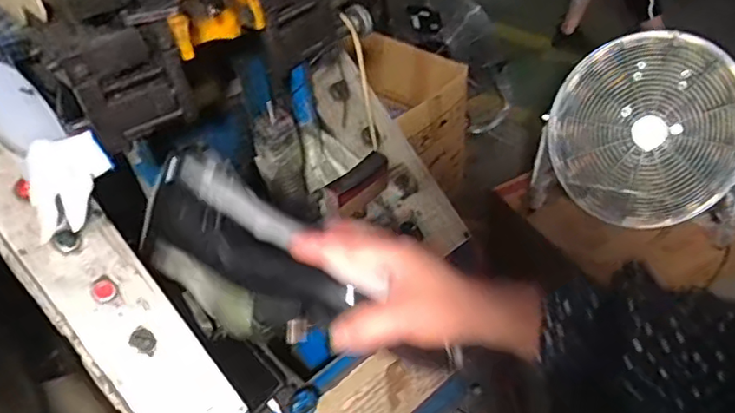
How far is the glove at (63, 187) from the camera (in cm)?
69.4
